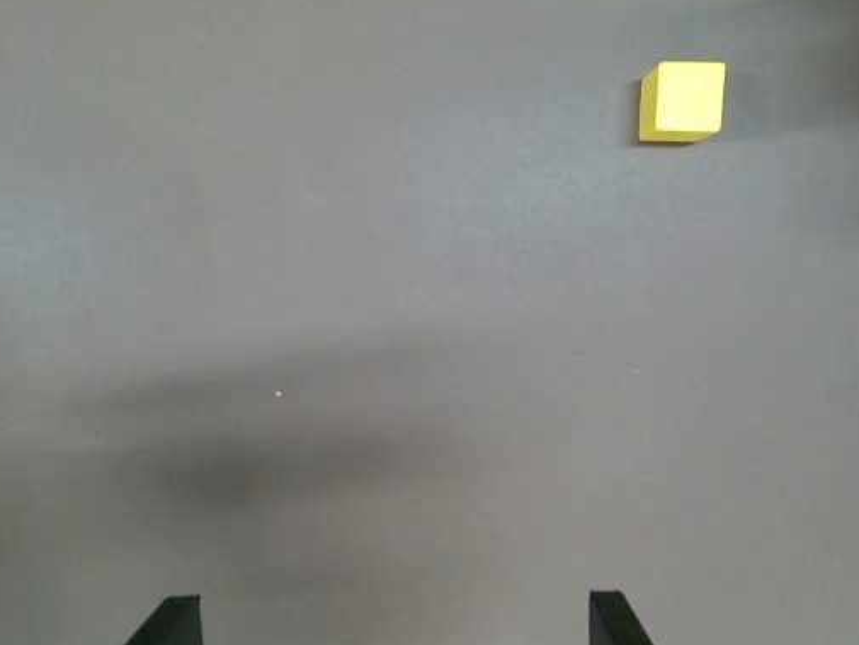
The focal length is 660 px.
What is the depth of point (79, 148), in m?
0.55
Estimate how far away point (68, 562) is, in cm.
61.7
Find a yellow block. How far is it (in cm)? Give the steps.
Position in the image: (679, 91)
Edges: (642, 102), (722, 102)
Size in the image = 722 - 642 = 80 px
Real size ≈ 5.8 cm
Distance = focal length · real size / size in the image = 660 · 5.8 / 80 = 47.9 cm
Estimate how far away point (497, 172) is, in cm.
54.4
